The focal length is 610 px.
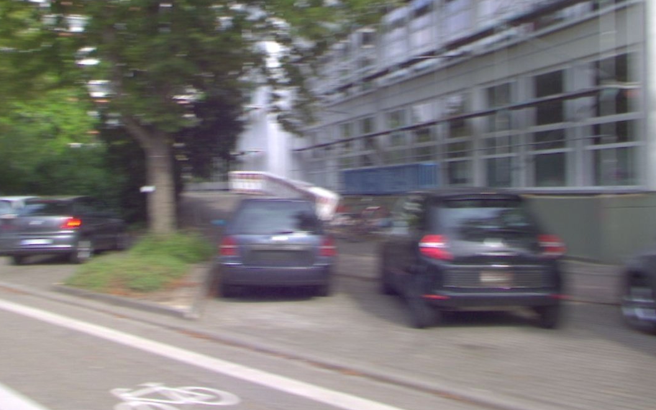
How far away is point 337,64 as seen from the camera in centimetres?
2470

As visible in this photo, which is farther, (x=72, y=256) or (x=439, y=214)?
(x=72, y=256)

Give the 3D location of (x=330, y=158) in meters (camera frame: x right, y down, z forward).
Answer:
(0.05, -1.97, 27.06)

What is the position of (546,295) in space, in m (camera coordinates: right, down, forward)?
(2.27, 0.91, 6.64)

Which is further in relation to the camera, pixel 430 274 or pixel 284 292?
pixel 284 292

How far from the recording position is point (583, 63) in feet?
46.8

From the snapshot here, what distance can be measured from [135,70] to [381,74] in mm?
8504

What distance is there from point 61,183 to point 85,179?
2335mm

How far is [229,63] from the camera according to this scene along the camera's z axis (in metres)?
16.5

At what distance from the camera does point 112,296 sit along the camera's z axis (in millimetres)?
8191

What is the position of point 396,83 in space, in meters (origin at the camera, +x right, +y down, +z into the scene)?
(2.36, -4.07, 21.46)

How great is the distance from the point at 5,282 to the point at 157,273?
318 cm

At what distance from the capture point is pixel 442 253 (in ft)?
22.0

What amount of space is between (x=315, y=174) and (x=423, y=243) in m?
22.6

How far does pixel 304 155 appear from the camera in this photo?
29.2m

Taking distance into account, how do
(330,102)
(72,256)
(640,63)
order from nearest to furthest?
(640,63), (72,256), (330,102)

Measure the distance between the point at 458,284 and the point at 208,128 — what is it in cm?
1370

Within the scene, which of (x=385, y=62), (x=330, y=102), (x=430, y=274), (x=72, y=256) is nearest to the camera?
(x=430, y=274)

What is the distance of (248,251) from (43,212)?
814cm

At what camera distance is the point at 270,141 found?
94.9 feet

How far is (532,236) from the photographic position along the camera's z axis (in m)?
6.71

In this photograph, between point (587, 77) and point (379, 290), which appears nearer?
point (379, 290)

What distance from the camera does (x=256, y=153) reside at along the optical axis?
31.1m
